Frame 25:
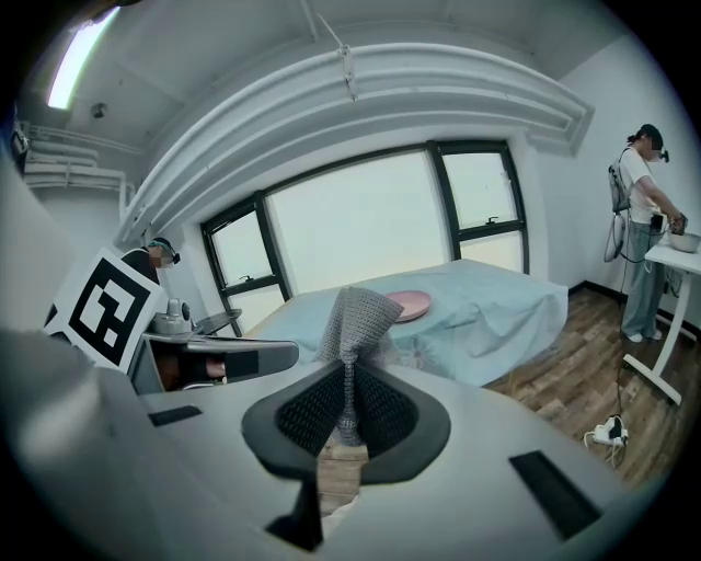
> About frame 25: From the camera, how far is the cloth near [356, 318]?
0.10m
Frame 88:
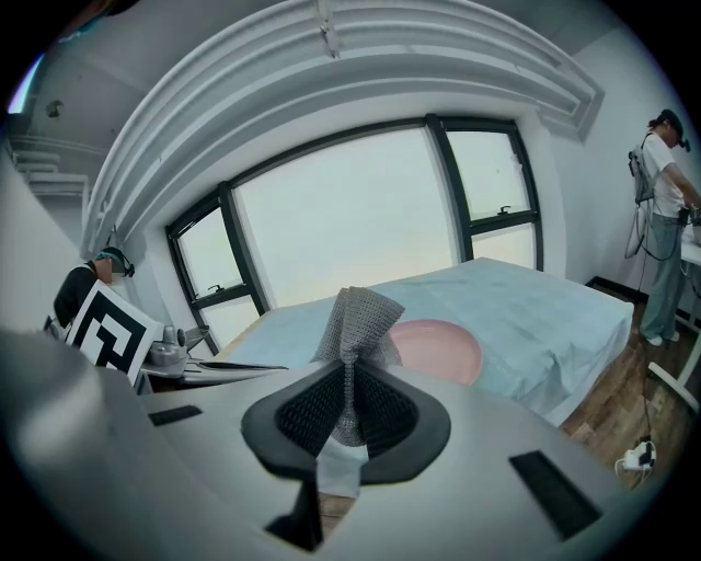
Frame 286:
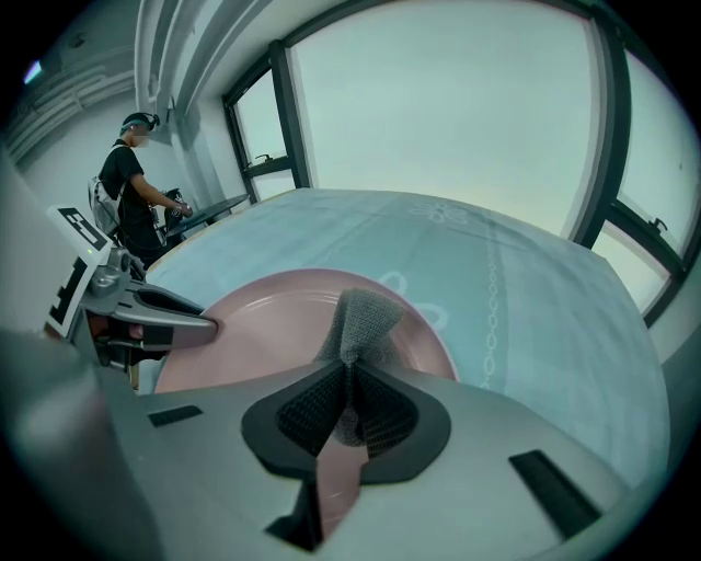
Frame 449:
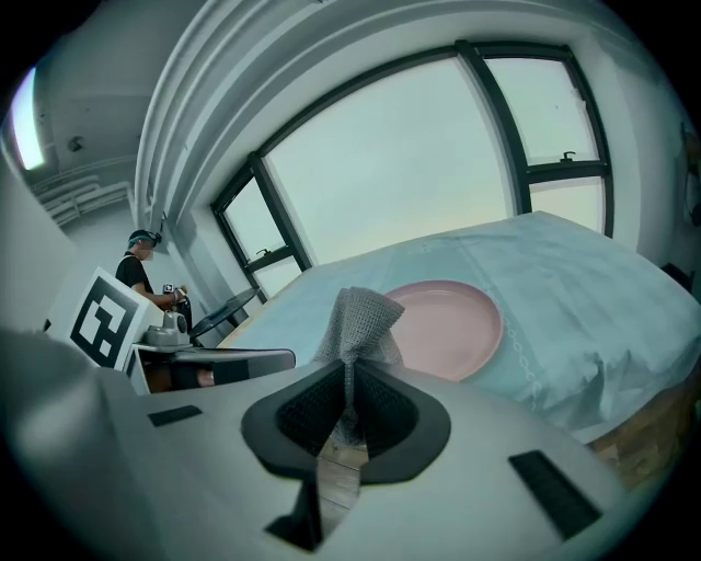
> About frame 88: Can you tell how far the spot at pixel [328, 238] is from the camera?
1.19m
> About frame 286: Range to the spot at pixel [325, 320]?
0.16m
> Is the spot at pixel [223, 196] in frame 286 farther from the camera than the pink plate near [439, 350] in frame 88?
yep
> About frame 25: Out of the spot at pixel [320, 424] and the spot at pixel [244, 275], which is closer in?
the spot at pixel [320, 424]
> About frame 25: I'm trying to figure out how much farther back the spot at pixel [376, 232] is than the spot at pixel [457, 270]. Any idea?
0.58m
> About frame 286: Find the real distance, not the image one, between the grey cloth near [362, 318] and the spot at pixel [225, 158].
2.17m
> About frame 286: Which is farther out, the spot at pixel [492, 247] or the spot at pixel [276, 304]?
the spot at pixel [492, 247]
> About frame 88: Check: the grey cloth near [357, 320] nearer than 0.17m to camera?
yep
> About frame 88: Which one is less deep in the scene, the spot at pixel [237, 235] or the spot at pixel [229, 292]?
the spot at pixel [237, 235]
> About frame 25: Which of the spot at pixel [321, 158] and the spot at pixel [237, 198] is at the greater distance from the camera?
the spot at pixel [237, 198]
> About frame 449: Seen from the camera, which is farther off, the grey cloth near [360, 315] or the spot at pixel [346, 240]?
the spot at pixel [346, 240]
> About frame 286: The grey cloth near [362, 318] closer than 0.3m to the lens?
yep
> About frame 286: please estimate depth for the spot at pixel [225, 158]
1.25m
